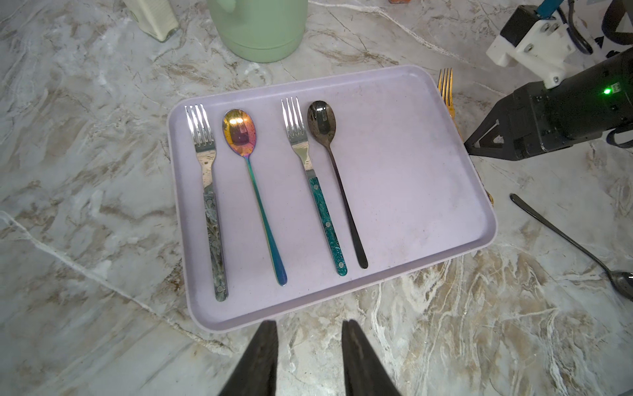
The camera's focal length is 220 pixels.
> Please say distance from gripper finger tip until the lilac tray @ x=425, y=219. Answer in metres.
The fingertips are 0.243 m from the lilac tray @ x=425, y=219.
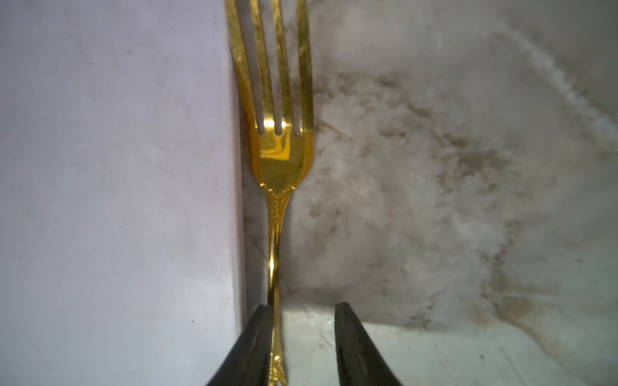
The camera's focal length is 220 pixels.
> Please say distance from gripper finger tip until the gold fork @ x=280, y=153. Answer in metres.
The fingertips are 0.066 m from the gold fork @ x=280, y=153.
